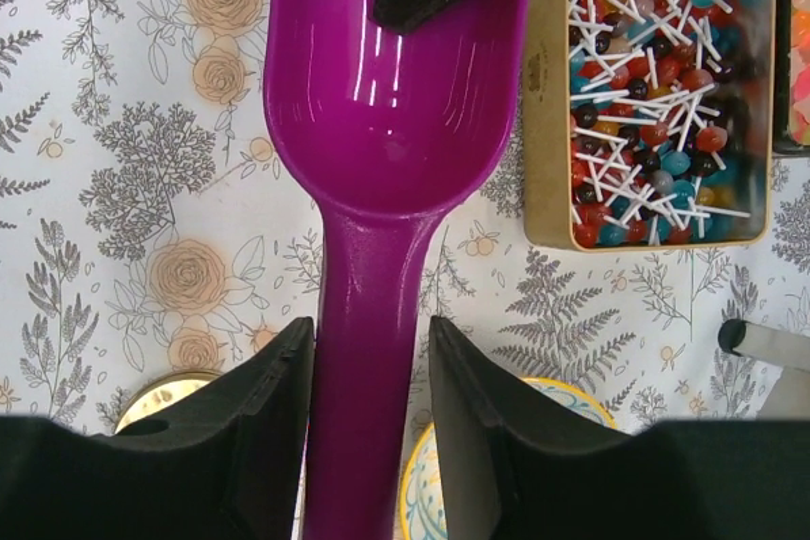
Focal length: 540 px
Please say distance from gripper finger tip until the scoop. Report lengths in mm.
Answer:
The gap is 56 millimetres.
